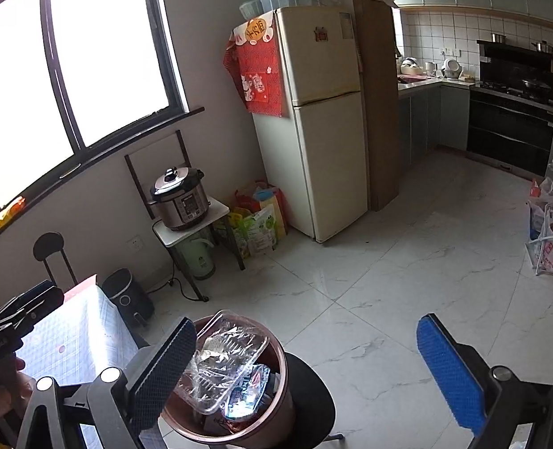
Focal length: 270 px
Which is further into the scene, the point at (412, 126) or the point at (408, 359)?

That would be the point at (412, 126).

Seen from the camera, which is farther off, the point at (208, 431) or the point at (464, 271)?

The point at (464, 271) is deeper.

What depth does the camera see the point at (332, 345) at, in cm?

The depth is 113.0 cm.

